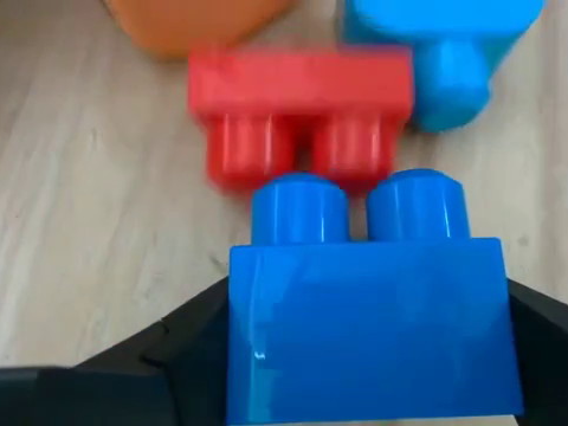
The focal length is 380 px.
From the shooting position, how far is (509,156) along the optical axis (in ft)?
0.44

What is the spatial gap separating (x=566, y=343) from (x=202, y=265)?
103mm

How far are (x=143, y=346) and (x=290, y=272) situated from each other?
0.113 ft

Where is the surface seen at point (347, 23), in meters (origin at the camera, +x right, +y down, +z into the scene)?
(0.021, -0.062, 0.124)

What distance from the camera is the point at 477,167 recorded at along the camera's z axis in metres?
0.13

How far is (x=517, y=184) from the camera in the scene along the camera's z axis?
132mm

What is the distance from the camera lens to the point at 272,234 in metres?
0.10

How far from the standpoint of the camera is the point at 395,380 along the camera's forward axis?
8.0 centimetres

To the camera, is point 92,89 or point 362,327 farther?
point 92,89

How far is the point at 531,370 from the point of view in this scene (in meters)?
0.07

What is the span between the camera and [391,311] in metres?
0.08

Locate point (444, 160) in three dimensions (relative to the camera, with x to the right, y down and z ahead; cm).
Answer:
(5.9, -1.9, 13.6)

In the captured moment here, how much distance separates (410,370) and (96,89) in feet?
0.48

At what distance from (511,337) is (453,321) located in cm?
1.3

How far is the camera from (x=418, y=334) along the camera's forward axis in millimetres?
82

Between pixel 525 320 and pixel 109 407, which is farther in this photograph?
pixel 525 320

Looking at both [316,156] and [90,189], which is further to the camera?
[90,189]
